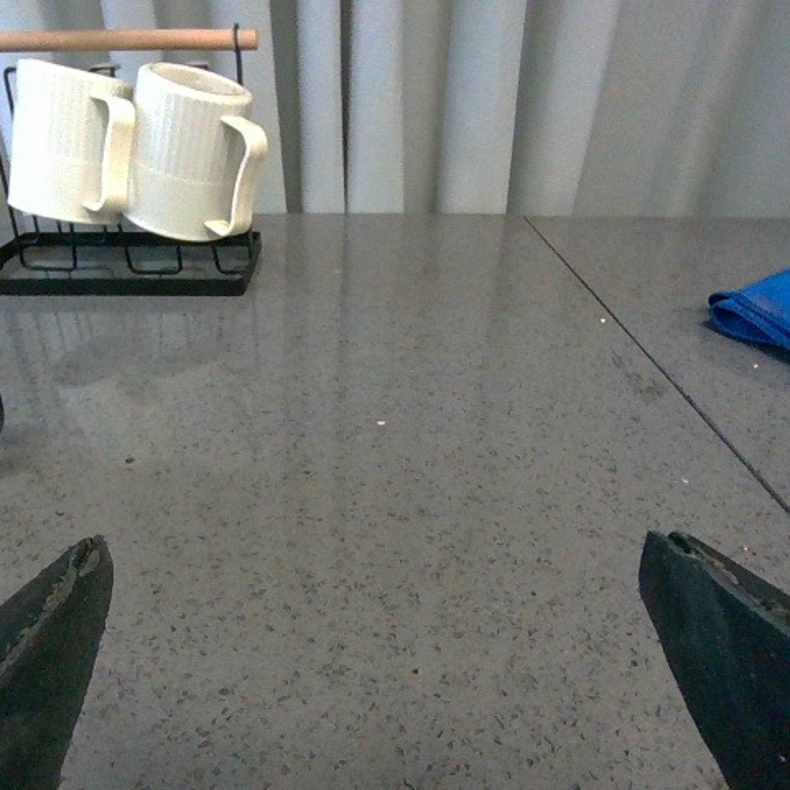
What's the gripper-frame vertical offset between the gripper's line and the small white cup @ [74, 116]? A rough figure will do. Up by 19 mm
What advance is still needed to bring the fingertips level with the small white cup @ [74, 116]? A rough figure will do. Roughly 388 mm
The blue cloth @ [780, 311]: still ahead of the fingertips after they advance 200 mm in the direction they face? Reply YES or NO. YES
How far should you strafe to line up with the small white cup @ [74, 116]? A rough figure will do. Left by 159 mm
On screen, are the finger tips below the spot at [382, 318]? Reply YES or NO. YES
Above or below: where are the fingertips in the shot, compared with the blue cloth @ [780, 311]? Below
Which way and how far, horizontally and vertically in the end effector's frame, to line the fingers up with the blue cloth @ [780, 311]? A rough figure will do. Right by 283 mm; down by 81 mm
